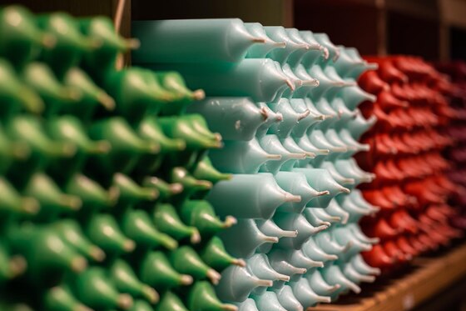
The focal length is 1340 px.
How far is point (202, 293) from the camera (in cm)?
64.6
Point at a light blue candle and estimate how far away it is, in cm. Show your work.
Position in the image: (234, 78)
Edge pixels: (147, 65), (290, 83)
Size in pixels = sqrt((290 - 147)^2 + (83 - 65)^2) = 144 px
True size ≈ 7.5 cm
Depth = focal length * true size / size in pixels = 1340 * 7.5 / 144 = 69.8 cm
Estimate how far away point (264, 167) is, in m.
0.718
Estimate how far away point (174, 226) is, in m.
0.619
